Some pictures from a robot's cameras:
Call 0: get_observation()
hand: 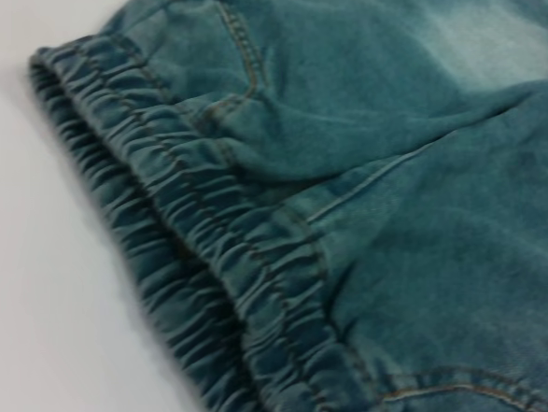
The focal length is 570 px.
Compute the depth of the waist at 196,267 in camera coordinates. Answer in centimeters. approximately 24.0 centimetres
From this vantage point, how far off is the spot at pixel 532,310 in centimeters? approximately 29.0 centimetres
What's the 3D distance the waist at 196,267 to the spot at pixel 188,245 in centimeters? approximately 1.0 centimetres
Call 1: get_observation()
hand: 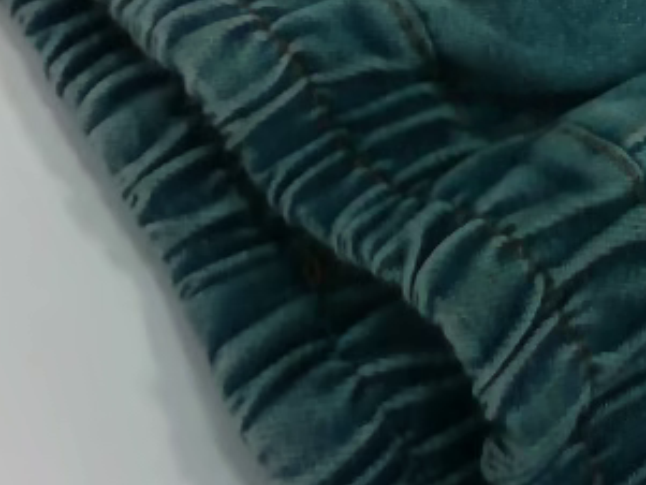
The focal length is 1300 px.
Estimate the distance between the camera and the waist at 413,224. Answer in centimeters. approximately 22.1 centimetres
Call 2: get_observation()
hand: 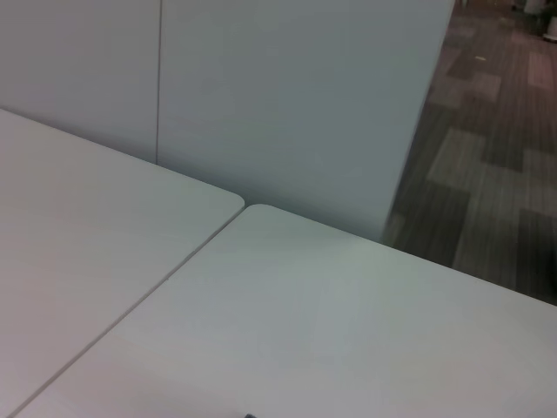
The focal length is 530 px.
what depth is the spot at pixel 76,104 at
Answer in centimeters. approximately 91.1 centimetres
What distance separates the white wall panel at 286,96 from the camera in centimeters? approximately 75.2 centimetres
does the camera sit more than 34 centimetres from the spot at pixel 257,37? yep
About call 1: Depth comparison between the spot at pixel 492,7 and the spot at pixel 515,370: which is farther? the spot at pixel 492,7
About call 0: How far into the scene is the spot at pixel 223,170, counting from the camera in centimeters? approximately 26.0 centimetres
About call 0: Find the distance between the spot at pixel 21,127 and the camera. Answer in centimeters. approximately 25.1 centimetres
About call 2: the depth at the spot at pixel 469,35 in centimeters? approximately 608.3 centimetres
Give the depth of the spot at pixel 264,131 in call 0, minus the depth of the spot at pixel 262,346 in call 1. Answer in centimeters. 6.4 centimetres
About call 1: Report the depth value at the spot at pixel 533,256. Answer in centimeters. approximately 21.6 centimetres
